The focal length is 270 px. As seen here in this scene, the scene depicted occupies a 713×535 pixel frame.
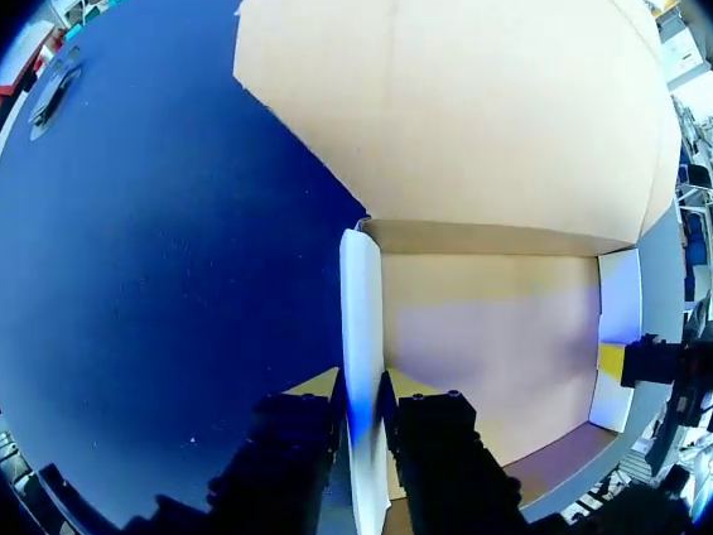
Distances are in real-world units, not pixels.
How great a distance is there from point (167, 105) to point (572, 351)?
0.297 metres

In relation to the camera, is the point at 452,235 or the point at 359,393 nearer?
the point at 359,393

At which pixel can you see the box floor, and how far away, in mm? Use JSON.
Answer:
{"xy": [489, 342], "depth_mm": 116}

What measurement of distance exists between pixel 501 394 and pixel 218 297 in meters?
0.148

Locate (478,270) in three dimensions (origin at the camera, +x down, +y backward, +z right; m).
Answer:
(0.001, -0.120, 0.059)

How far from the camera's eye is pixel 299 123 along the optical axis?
116mm

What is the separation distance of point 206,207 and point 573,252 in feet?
0.692

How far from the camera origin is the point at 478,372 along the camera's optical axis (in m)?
0.114

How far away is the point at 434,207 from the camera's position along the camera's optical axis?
115 millimetres

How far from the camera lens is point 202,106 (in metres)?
0.110

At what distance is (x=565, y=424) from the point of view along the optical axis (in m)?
0.121

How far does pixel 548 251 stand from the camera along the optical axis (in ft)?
0.413

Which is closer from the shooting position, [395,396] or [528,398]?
[395,396]

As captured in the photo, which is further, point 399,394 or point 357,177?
point 357,177

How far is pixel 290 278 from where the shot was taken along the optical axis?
0.357ft

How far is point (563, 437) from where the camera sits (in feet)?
0.392

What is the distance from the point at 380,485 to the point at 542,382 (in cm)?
10.9

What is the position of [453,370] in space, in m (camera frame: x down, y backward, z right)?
(0.048, -0.112, 0.045)
